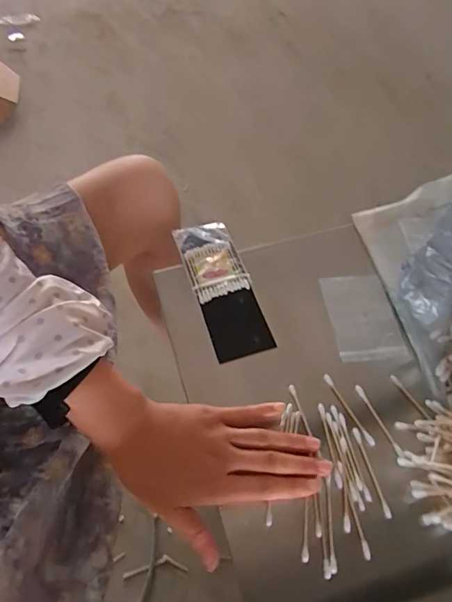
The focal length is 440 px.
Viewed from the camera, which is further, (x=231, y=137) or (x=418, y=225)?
(x=231, y=137)

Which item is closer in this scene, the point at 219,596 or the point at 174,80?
the point at 219,596

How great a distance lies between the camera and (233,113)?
5.469 feet

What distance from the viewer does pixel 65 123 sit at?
166.9 centimetres

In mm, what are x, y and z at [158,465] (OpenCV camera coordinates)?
(-49, 121, 320)

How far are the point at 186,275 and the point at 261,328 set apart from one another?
0.345 feet

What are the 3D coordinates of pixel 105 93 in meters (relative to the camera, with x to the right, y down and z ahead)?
(-0.490, -0.843, 1.772)

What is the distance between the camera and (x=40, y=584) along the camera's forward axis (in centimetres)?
33.3

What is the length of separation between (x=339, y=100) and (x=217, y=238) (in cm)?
152.8

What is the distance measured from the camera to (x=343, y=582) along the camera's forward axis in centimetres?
37.7

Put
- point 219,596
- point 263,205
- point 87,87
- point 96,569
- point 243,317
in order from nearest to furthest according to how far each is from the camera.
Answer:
1. point 96,569
2. point 243,317
3. point 219,596
4. point 263,205
5. point 87,87

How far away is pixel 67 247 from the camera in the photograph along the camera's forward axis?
0.473 metres

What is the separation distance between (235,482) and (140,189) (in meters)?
0.385

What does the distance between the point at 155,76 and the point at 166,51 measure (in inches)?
4.60

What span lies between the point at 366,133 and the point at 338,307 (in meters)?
1.486

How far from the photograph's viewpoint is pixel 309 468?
35.9 centimetres

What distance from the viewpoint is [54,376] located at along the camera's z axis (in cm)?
28.8

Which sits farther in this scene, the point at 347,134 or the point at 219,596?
the point at 347,134

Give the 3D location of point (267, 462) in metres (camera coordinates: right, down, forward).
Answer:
(0.033, 0.130, 0.351)

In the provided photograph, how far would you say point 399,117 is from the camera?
1717mm

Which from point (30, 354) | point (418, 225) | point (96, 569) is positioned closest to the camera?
point (30, 354)

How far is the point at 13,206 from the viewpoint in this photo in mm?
462

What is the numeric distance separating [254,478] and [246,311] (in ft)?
0.581
